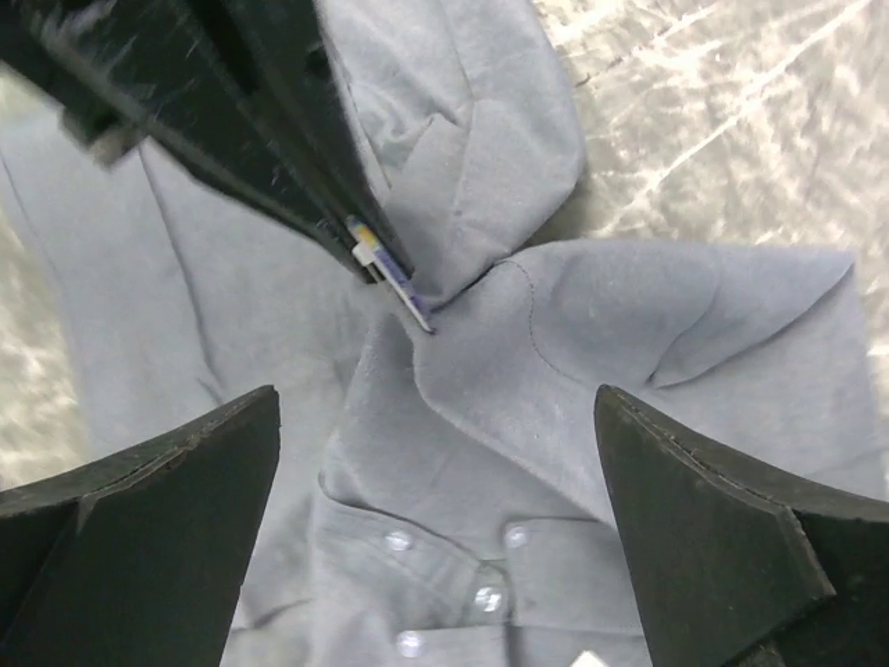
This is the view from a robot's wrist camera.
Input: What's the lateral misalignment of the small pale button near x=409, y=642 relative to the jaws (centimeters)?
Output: left 1.6 cm
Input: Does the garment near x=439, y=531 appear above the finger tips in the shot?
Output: no
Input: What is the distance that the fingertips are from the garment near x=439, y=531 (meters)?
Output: 0.158 m
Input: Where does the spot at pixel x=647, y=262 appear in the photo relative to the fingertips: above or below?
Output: above
